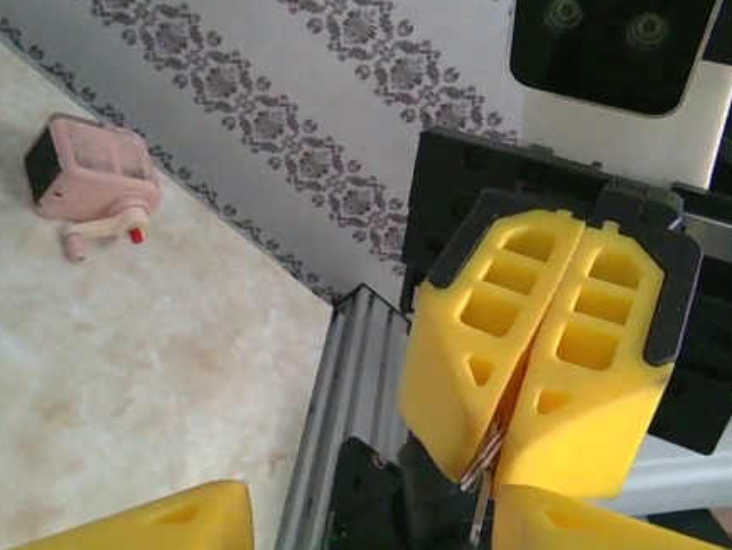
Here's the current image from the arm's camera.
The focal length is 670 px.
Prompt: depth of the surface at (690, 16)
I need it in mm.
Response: Maybe 139 mm.

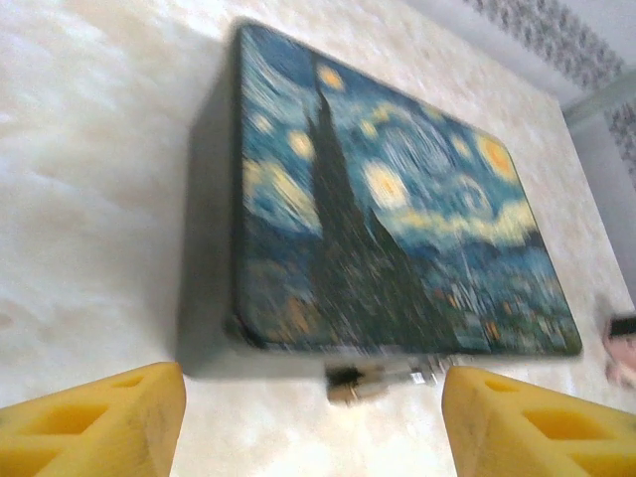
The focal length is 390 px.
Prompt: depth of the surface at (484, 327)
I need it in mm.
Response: Maybe 207 mm.

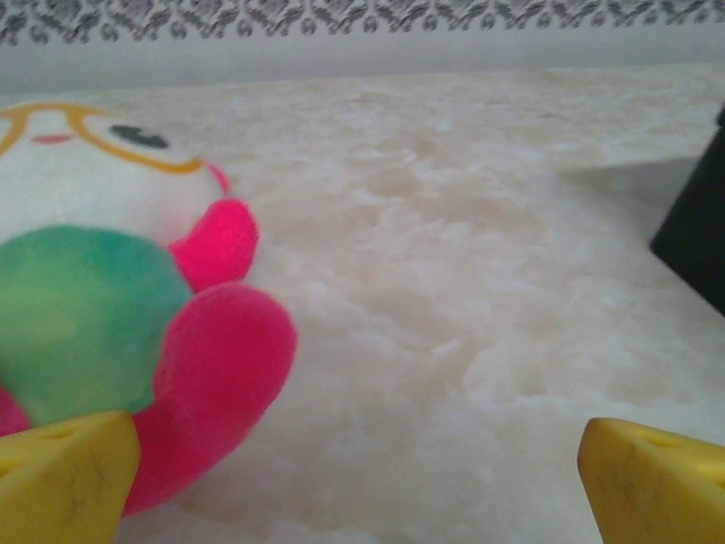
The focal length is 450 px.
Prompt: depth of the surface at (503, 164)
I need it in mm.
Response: Maybe 314 mm.

